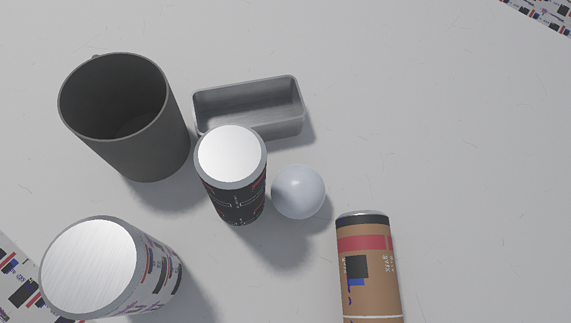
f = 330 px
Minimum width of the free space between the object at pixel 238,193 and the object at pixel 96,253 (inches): 2
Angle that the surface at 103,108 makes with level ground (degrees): 89
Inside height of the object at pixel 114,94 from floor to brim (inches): 4
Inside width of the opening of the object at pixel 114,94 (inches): 3
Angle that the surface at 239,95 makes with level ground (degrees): 90
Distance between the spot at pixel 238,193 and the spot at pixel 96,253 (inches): 4
